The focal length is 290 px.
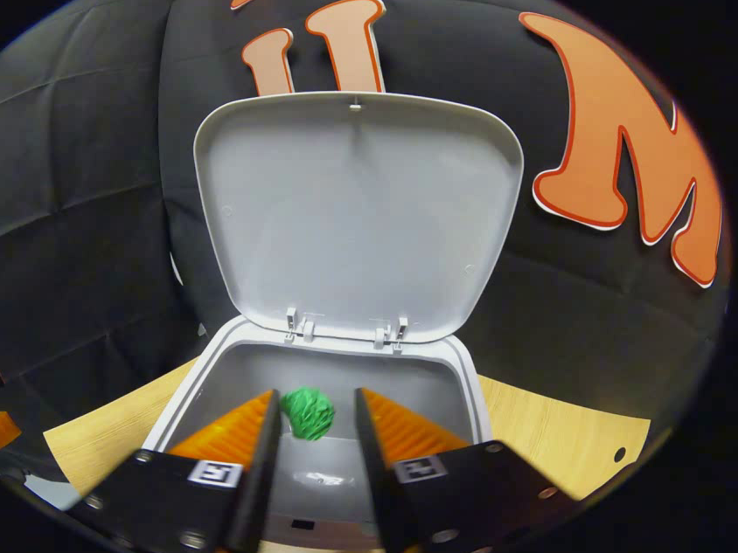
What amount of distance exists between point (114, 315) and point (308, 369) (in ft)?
1.996

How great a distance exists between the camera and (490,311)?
1.460 feet

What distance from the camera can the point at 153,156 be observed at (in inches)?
20.67

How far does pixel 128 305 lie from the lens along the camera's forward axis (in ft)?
1.759

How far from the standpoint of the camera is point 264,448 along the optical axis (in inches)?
3.56

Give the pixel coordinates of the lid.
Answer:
[357,213]

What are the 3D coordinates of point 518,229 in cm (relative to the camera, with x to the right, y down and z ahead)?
(21.5, -7.2, 35.5)

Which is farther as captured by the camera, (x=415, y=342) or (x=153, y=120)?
(x=153, y=120)

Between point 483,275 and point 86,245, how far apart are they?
75.8 centimetres

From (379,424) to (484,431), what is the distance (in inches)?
4.12

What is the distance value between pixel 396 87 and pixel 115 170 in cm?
66.3

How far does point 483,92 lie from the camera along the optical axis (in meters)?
0.274

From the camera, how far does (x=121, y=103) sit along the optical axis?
0.367m

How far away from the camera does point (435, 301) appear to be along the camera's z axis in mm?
234

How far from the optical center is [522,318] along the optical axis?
418mm

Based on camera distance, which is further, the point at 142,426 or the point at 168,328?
the point at 168,328

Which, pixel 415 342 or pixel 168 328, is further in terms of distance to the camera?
pixel 168 328

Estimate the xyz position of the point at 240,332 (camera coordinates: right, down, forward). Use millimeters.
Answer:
(-122, 63, 248)

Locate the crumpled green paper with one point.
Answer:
(306, 413)
